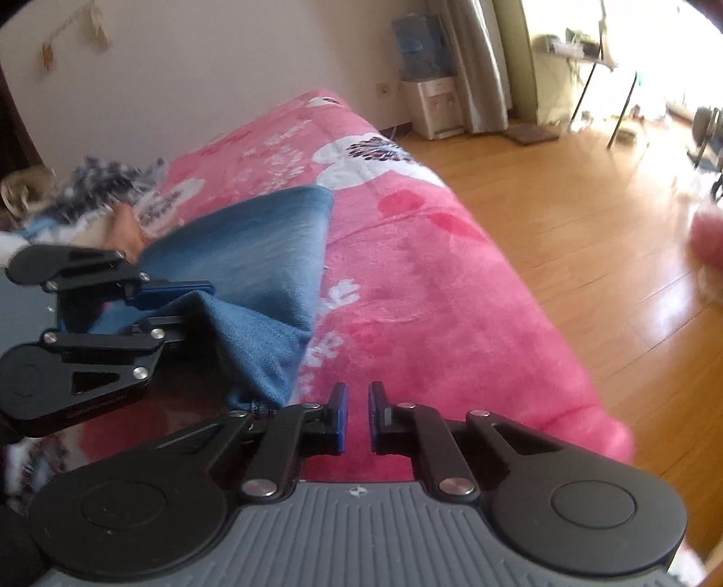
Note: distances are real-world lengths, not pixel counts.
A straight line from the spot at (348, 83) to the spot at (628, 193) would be 1552 mm long.
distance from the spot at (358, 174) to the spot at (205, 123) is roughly 1767 mm
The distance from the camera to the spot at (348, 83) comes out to 1597 mm.
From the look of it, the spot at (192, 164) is 861 mm from the camera.
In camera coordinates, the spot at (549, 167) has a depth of 1207 mm.
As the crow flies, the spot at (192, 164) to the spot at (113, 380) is 915 mm.
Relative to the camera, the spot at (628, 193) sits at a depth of 967 mm.
